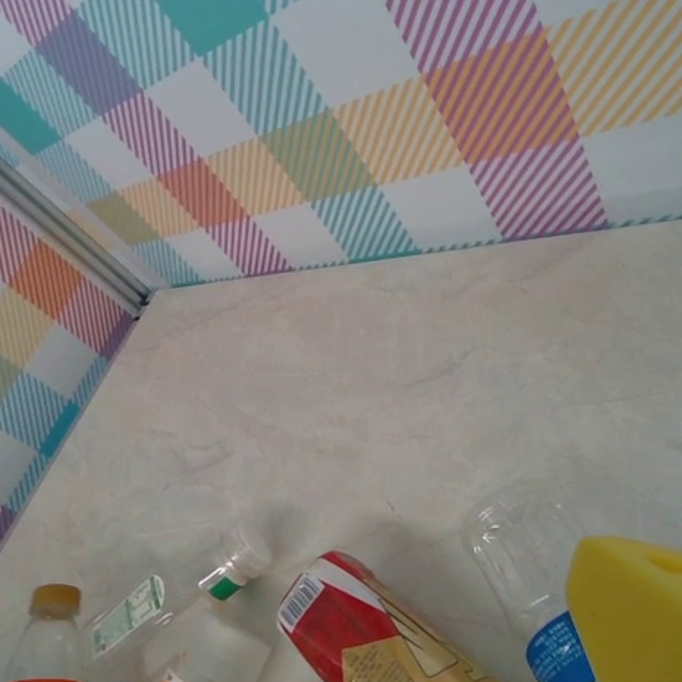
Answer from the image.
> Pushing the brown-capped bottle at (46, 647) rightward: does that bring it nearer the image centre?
Yes.
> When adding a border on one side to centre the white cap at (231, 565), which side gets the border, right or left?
Left.
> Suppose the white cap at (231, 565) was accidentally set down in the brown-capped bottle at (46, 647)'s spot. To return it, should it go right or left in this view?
Right.
